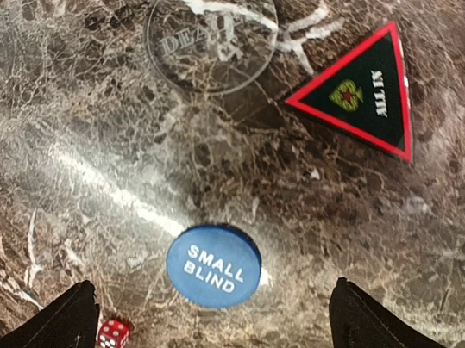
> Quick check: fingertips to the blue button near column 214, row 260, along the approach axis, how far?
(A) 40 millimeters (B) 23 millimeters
(A) 40 millimeters
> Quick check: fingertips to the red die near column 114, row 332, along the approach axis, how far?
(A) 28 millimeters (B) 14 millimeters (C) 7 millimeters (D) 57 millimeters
(A) 28 millimeters
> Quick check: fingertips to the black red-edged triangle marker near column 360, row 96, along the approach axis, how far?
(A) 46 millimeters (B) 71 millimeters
(A) 46 millimeters
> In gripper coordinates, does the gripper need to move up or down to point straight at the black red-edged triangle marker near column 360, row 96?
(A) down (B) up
(B) up
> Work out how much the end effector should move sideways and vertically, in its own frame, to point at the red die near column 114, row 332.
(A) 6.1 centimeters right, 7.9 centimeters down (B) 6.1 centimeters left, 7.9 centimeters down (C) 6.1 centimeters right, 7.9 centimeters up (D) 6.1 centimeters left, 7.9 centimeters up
(B) 6.1 centimeters left, 7.9 centimeters down
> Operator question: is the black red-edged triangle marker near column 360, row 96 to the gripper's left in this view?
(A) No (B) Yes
(A) No
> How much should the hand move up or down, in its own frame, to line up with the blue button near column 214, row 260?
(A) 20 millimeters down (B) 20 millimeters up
(A) 20 millimeters down
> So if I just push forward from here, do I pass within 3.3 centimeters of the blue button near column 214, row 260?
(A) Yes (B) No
(A) Yes
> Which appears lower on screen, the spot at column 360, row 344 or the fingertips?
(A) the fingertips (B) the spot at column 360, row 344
(B) the spot at column 360, row 344
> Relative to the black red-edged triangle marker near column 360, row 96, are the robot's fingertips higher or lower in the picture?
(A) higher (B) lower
(B) lower
